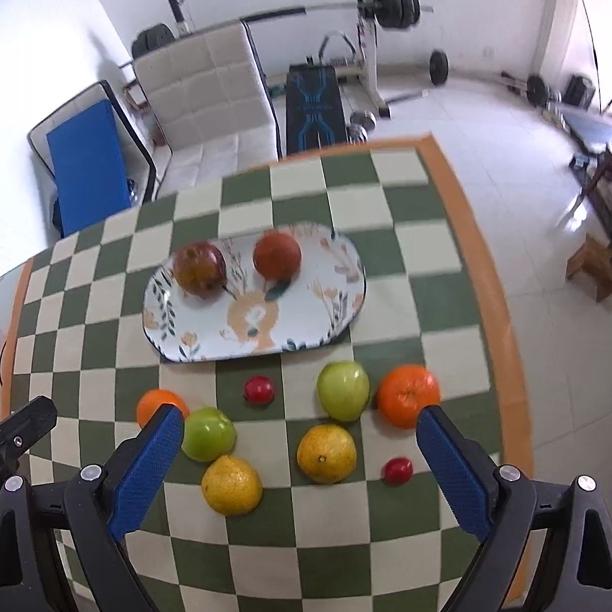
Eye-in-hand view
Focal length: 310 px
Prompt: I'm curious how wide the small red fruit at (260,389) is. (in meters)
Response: Best guess: 0.034 meters.

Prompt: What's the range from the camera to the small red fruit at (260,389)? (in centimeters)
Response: Estimated at 31.6 centimeters.

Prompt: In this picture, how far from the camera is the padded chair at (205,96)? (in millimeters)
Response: Depth: 799 millimeters.

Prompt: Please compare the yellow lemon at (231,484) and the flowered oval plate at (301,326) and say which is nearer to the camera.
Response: It's the yellow lemon.

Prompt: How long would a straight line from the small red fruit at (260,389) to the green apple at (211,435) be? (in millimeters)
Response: Roughly 70 millimeters in a straight line.

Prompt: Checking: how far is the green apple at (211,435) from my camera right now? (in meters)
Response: Estimated at 0.287 meters.

